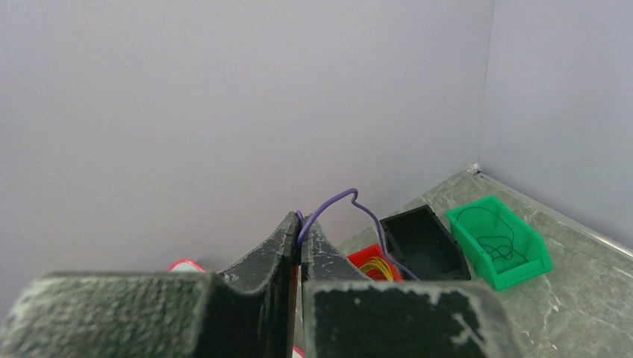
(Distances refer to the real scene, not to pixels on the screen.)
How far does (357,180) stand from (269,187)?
218 mm

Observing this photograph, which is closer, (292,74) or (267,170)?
(292,74)

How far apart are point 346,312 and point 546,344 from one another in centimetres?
69.4

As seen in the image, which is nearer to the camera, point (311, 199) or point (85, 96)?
point (85, 96)

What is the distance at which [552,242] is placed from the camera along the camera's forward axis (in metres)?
0.683

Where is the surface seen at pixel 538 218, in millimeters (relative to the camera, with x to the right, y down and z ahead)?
(515, 87, 737)

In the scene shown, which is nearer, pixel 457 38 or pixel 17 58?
pixel 17 58

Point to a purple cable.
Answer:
(332, 201)

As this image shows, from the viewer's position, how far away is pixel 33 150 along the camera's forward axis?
437 millimetres

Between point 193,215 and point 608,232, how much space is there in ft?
2.856

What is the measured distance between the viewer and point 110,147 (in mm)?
481

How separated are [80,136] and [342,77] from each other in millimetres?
436

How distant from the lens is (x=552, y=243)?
0.681m

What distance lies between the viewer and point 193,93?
19.73 inches

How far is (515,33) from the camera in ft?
2.213

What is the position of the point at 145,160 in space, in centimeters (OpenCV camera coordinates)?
(-27.1, -3.3, 51.3)

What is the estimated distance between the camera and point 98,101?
44.7 cm

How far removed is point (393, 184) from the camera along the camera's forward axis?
0.812 meters
